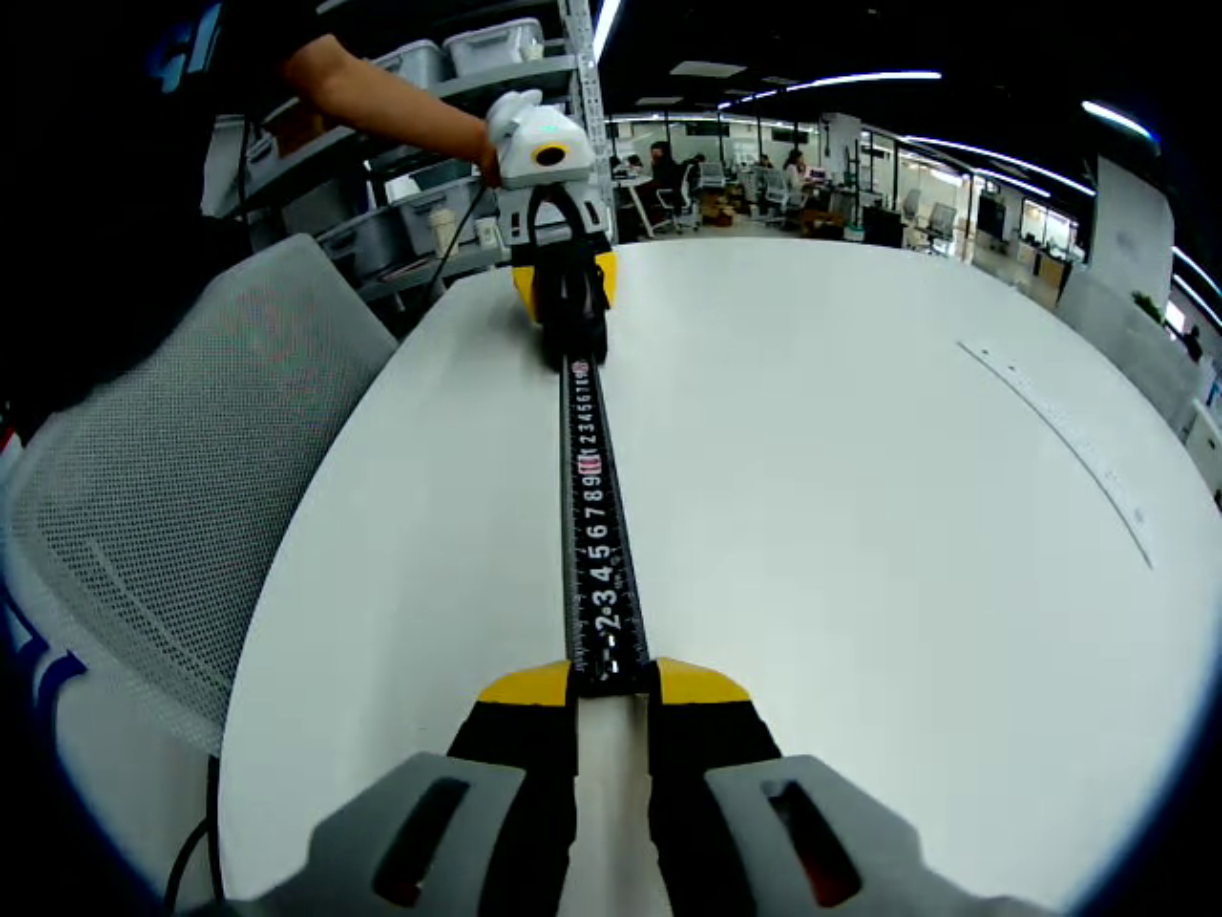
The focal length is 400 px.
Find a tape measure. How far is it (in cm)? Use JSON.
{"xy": [604, 625], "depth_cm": 13.1}
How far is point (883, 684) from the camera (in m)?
0.106
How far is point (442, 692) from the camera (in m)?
0.124
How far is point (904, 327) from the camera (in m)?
0.309
